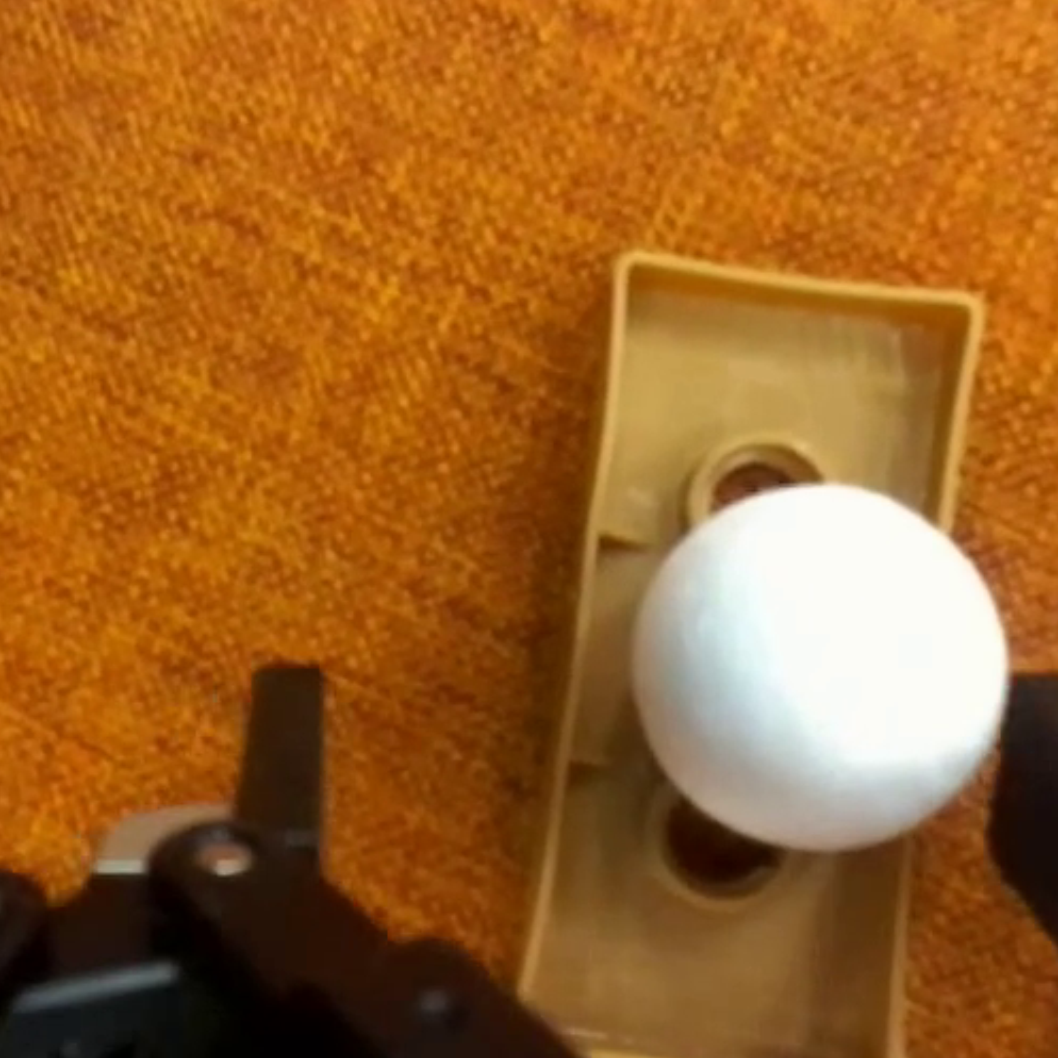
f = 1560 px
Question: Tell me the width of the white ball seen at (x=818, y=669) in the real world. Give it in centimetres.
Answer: Looks like 3.7 cm.

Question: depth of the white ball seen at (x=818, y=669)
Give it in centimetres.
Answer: Looks like 15.0 cm.

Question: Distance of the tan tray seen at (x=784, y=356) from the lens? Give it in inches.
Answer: It's 7.3 in away.

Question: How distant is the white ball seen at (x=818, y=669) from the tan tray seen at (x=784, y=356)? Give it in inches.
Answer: About 2.0 in apart.

